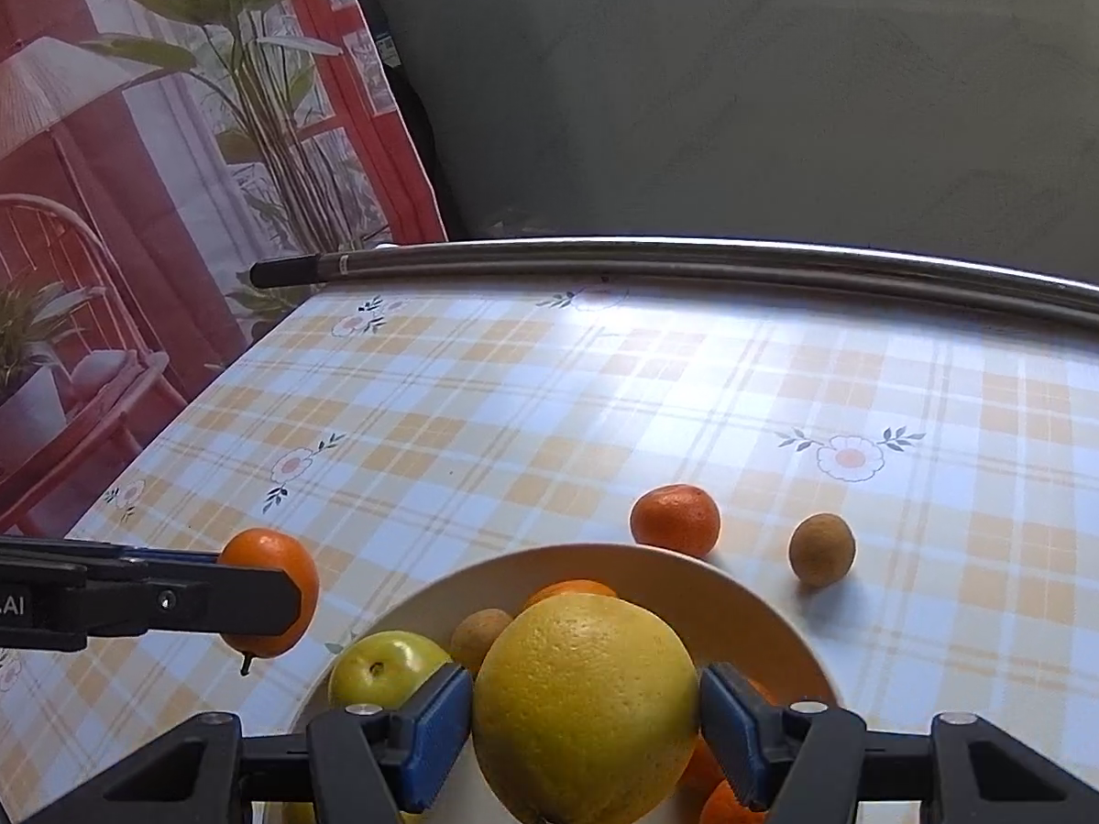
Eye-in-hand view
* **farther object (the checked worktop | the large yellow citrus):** The checked worktop
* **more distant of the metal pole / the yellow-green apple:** The metal pole
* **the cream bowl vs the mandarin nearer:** The cream bowl
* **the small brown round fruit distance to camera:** 0.238 meters
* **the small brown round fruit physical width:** 0.026 meters
